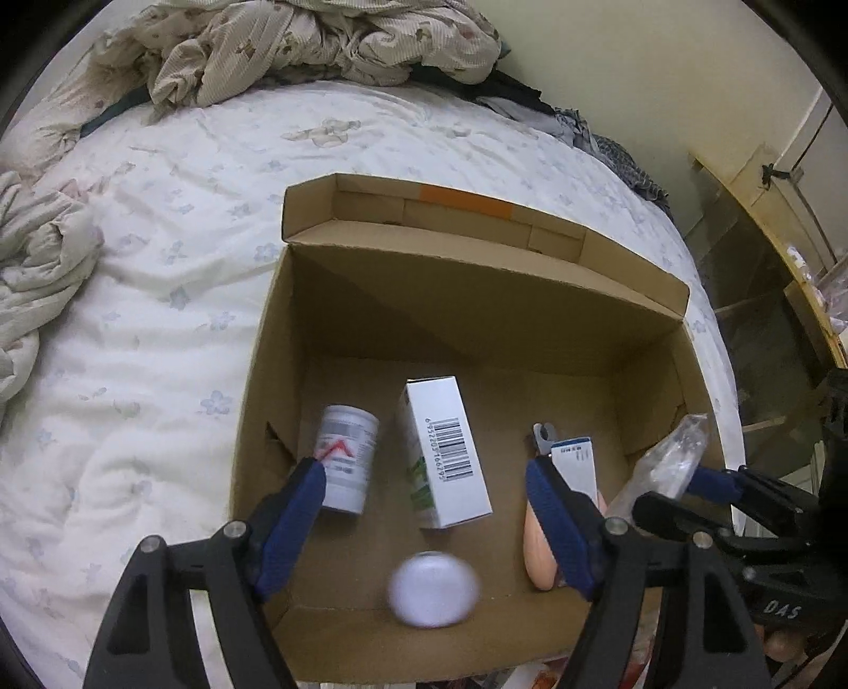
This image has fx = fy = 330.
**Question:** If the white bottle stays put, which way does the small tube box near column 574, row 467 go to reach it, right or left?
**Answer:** Left.

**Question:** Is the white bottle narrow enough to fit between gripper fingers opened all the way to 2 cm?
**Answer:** No.

